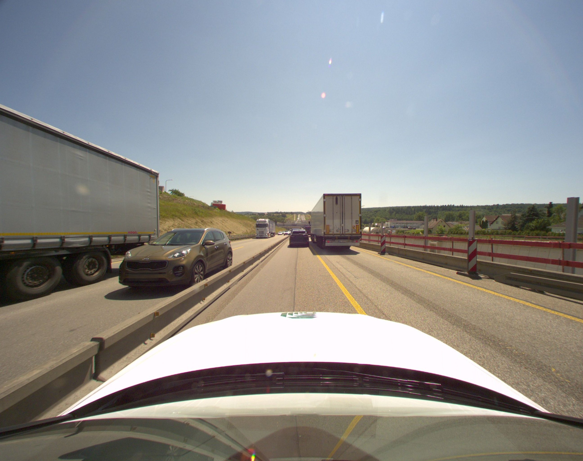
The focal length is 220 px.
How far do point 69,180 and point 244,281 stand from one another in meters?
5.23

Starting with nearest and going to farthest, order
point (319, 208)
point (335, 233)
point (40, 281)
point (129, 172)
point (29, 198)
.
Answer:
point (29, 198)
point (40, 281)
point (129, 172)
point (335, 233)
point (319, 208)

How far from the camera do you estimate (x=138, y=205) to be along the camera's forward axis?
26.7ft

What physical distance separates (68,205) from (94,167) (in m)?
1.51

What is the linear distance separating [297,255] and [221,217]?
5144 cm

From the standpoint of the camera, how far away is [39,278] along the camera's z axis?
5.07 m

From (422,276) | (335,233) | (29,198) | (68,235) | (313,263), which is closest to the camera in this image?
(29,198)

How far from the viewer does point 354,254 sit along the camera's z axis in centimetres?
1345

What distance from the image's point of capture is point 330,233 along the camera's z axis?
14.6 metres

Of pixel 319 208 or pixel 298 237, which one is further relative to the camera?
pixel 298 237

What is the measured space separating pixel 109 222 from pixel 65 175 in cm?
174

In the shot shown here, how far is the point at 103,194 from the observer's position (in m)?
6.64

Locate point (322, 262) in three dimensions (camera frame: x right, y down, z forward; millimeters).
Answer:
(1271, 1519, 10180)

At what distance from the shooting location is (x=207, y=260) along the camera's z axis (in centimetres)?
658

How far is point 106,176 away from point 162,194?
2.85 metres

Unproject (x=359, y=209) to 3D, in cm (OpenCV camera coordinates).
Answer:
(482, -146, 1652)

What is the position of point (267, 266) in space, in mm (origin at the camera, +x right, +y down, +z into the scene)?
(-1176, 1554, 9269)

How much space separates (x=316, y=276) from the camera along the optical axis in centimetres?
718

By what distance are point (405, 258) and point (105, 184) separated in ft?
40.9

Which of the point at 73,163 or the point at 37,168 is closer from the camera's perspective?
the point at 37,168

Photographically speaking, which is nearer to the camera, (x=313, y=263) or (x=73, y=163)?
(x=73, y=163)

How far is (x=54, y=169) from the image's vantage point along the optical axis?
531cm

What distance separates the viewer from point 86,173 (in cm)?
609
